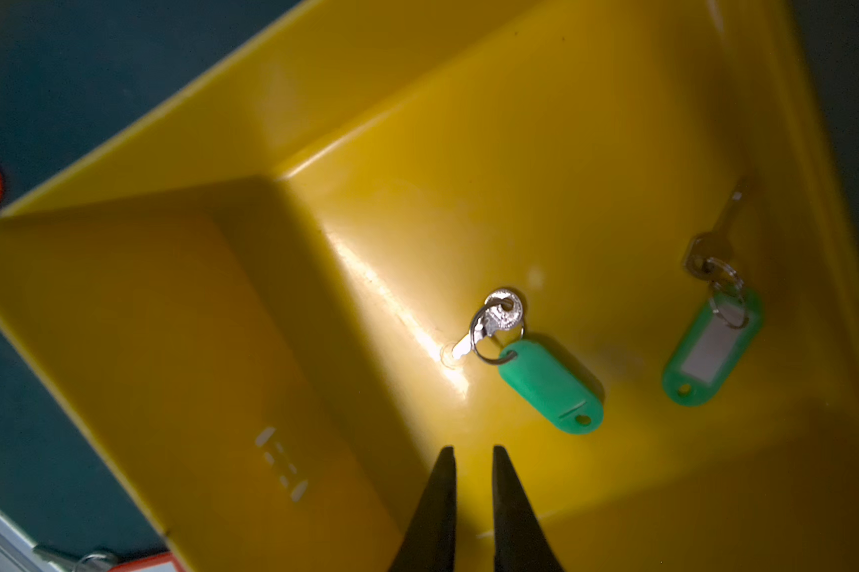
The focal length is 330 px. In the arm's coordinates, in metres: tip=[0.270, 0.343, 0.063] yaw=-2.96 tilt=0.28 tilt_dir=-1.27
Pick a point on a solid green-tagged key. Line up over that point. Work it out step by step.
Solid green-tagged key: pixel (538, 371)
Spot straight below the gripper: (471, 396)
Error right in the picture ~ 0.026 m
Error up in the picture ~ 0.015 m
Picture right, in the arm's axes = (cos(yaw), sin(yaw)) = (cos(-2.96), sin(-2.96)) = (-0.984, -0.181)
Picture up, in the arm's axes = (-sin(yaw), cos(yaw)) = (0.181, -0.984)
Move = error right * picture right + error up * picture up = 0.026 * (-0.984, -0.181) + 0.015 * (0.181, -0.984) = (-0.023, -0.019) m
New position = tip + move = (0.270, 0.343) + (-0.023, -0.019) = (0.247, 0.324) m
Distance to move = sqrt((-0.023)**2 + (-0.019)**2) = 0.030 m
Lined up before the move (within 0.02 m)? 0.030 >= 0.02, so no
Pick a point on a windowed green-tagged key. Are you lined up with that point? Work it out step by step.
Windowed green-tagged key: pixel (715, 341)
Spot straight below the gripper: (471, 396)
Error right in the picture ~ 0.090 m
Error up in the picture ~ 0.027 m
Picture right, in the arm's axes = (cos(yaw), sin(yaw)) = (cos(-2.96), sin(-2.96)) = (-0.984, -0.181)
Picture up, in the arm's axes = (-sin(yaw), cos(yaw)) = (0.181, -0.984)
Move = error right * picture right + error up * picture up = 0.090 * (-0.984, -0.181) + 0.027 * (0.181, -0.984) = (-0.084, -0.043) m
New position = tip + move = (0.270, 0.343) + (-0.084, -0.043) = (0.186, 0.300) m
Distance to move = sqrt((-0.084)**2 + (-0.043)**2) = 0.094 m
Lined up (within 0.02 m)? 0.094 >= 0.02, so no
